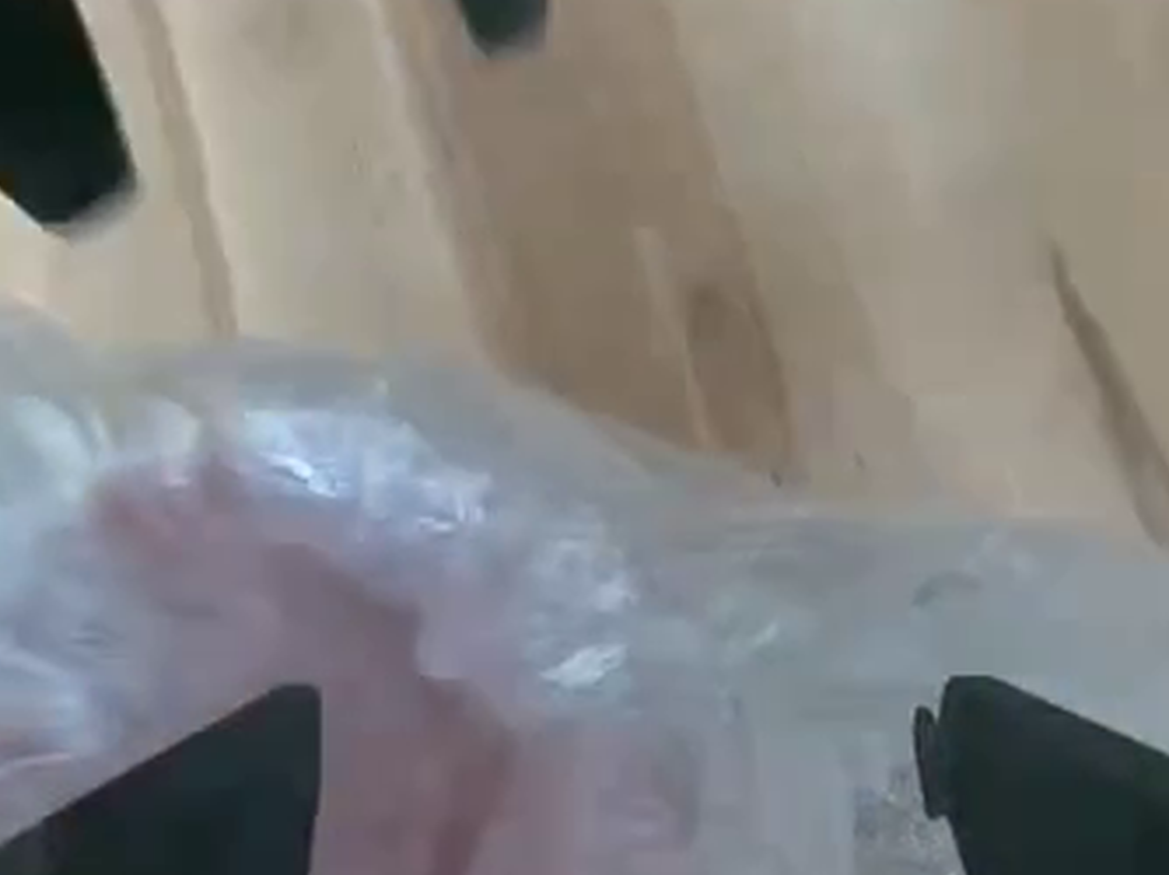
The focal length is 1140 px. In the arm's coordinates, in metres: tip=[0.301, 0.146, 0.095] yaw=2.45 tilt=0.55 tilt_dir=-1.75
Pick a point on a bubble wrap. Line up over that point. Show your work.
Bubble wrap: at (652, 677)
Where the gripper would land: (739, 687)
Error right in the image ~ -0.015 m
Error up in the image ~ 0.002 m
Image right, in the arm's axes = (cos(yaw), sin(yaw)) = (cos(2.45), sin(2.45)) = (-0.770, 0.638)
Image up, in the arm's axes = (-sin(yaw), cos(yaw)) = (-0.638, -0.770)
Move = error right * image right + error up * image up = -0.015 * (-0.770, 0.638) + 0.002 * (-0.638, -0.770) = (0.010, -0.011) m
Target = tip + move = (0.301, 0.146) + (0.010, -0.011) = (0.311, 0.135) m
Length of the move = sqrt(0.010**2 + (-0.011)**2) = 0.015 m
Already lined up (within 0.02 m)? 0.015 < 0.02, so yes
